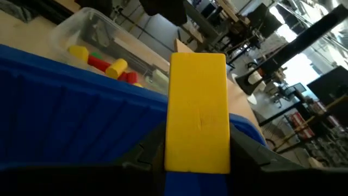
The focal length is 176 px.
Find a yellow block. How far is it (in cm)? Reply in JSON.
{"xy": [196, 111], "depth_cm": 8.4}
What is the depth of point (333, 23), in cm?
134.1
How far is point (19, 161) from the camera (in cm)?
26.3
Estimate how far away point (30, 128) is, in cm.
21.0
